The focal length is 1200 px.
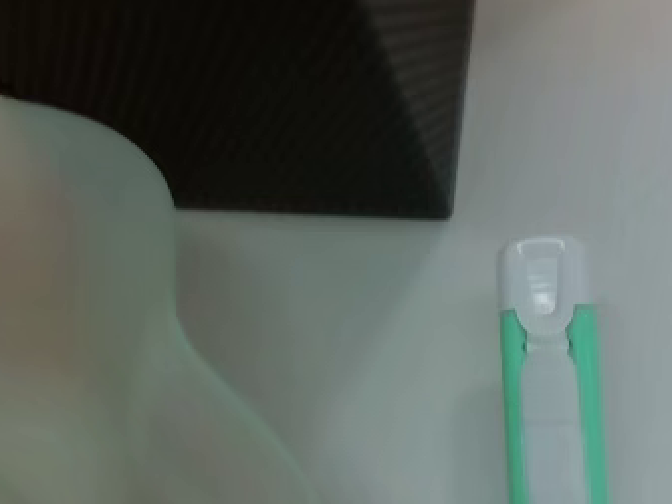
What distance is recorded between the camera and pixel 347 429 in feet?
0.769

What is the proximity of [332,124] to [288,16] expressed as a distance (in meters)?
0.037

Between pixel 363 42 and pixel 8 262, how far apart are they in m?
0.091

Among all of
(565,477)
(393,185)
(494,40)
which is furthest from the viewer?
(494,40)

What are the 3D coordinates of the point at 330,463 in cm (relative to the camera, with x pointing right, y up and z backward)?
(-0.1, -4.1, -23.3)

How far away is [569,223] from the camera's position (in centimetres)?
23.6

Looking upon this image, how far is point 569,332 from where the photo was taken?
0.211 m

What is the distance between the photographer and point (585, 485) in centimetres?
20.3

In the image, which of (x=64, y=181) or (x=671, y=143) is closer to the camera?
(x=64, y=181)

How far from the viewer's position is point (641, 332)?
22.7 cm

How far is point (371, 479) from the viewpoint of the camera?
0.756 ft

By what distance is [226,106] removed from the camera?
7.93 inches

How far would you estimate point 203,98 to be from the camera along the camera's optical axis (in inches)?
7.83

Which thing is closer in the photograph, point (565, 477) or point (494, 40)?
point (565, 477)

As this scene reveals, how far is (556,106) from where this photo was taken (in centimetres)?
24.4

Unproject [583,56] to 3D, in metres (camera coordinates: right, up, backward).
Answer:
(0.049, 0.039, -0.246)

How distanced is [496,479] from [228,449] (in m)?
0.062

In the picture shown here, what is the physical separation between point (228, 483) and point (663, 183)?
0.104 metres

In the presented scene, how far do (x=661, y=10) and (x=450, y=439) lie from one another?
3.71 inches

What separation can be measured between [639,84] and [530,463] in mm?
82

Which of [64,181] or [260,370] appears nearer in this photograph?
[64,181]

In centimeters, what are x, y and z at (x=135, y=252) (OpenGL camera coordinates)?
(-3.3, 0.0, -19.8)

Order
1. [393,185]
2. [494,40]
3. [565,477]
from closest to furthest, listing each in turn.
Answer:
[565,477]
[393,185]
[494,40]
